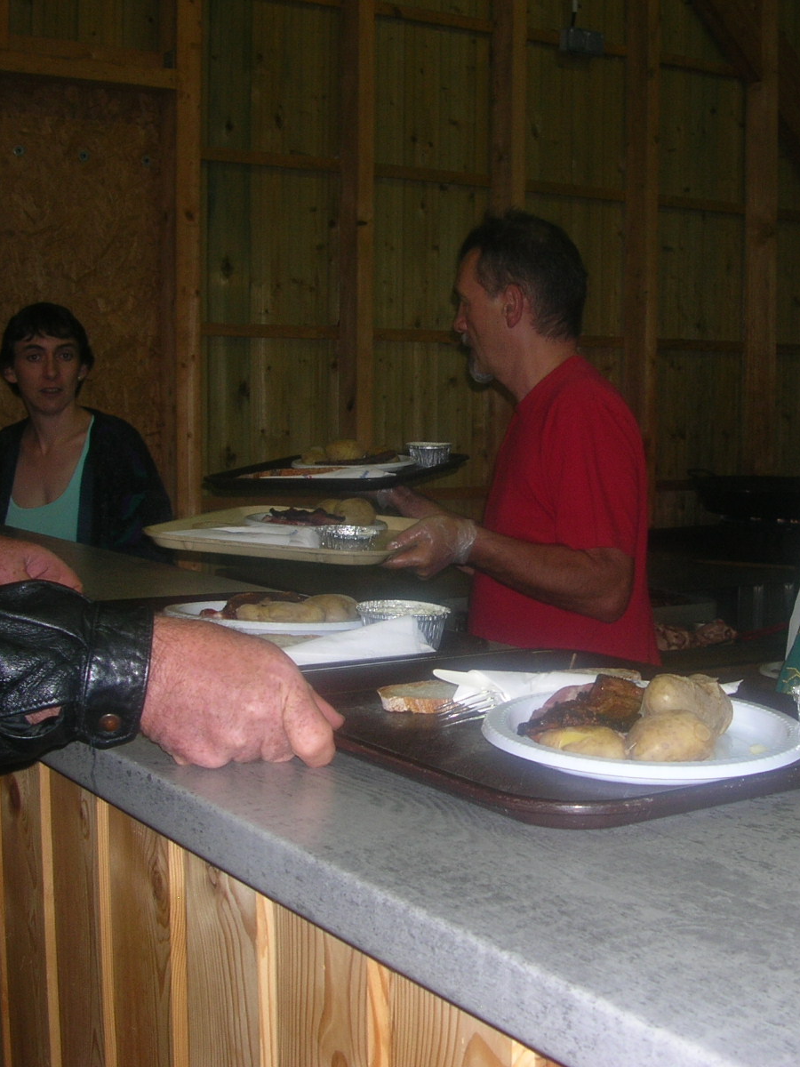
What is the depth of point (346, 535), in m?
2.030
